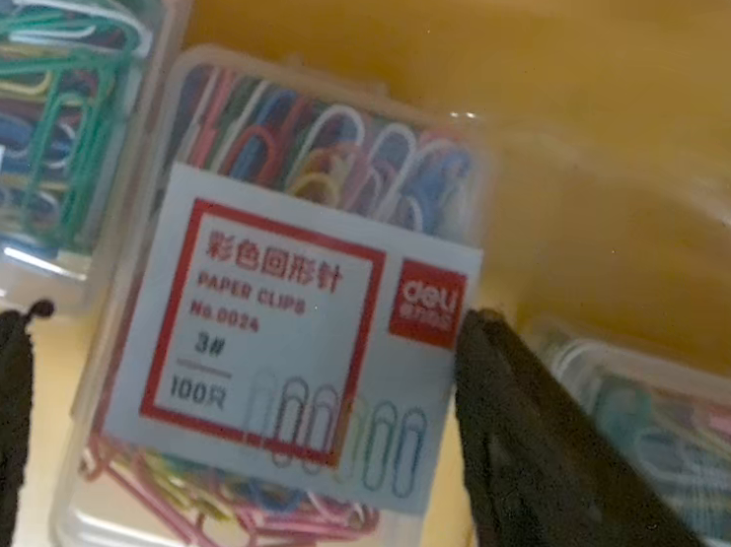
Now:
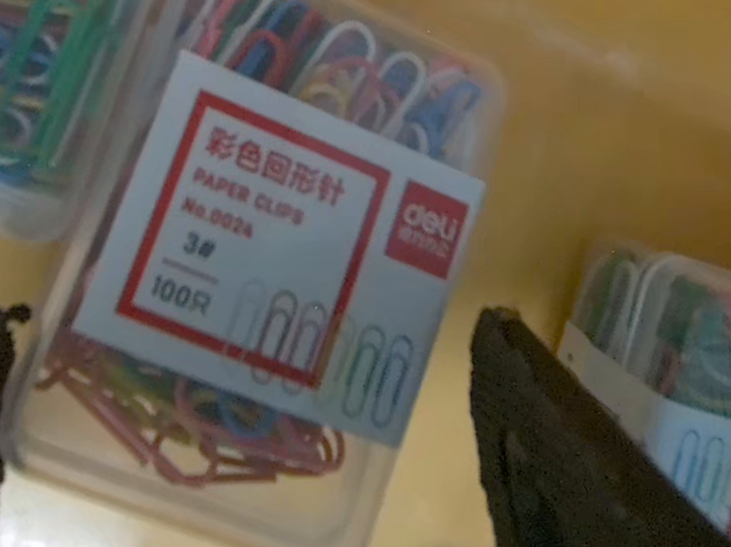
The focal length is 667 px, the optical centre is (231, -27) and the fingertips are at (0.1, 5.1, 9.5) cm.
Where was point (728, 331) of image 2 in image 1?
[664, 421]
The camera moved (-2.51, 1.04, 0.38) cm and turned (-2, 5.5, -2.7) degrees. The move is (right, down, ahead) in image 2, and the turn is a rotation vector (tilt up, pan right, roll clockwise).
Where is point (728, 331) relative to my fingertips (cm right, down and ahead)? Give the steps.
In image 1: (664, 421)
Lens distortion: small
With the camera's turn undone = (664, 421) rotated by (2, -5.5, 2.7) degrees = (551, 383)
Parallax in x = 551 − 728 = -177 px
Pixels from centre = 551 − 231 = 320 px
Depth = (focal length × move right − pixels from centre × move ahead) / parallax = (667 × (-2.51) − 320 × 0.38) / (-177) = (-1674.17 − 121.6) / (-177) = -1795.77 / (-177) = 10.1 cm
Right of the camera ≈ 7.5 cm
Down from the camera ≈ 5.1 cm
Offset = (right, down, depth) − fingertips = (7.5, 5.1, 10.1) − (0.1, 5.1, 9.5) = (7.4, 0.0, 0.6) cm
Would closing now pinch that exact spot? no
